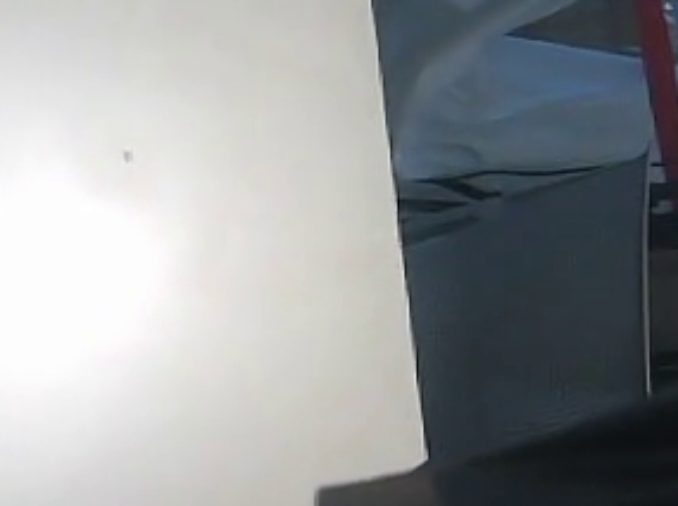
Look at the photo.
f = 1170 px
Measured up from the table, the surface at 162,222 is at 0.0 cm.
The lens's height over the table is 27.2 cm.
